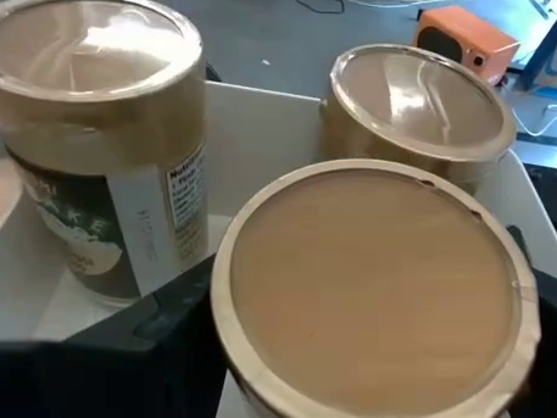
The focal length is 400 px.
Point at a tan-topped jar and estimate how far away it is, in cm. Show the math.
Location: (82, 59)
Edges: (20, 175), (203, 78)
Apparent size = sqrt((203 - 20)**2 + (175 - 78)**2) = 207 px
Real size ~ 6.3 cm
Distance from the camera = focal length * real size / apparent size = 400 * 6.3 / 207 = 12.2 cm
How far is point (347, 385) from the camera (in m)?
0.07
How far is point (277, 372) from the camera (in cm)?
6.8
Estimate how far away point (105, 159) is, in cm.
11.4
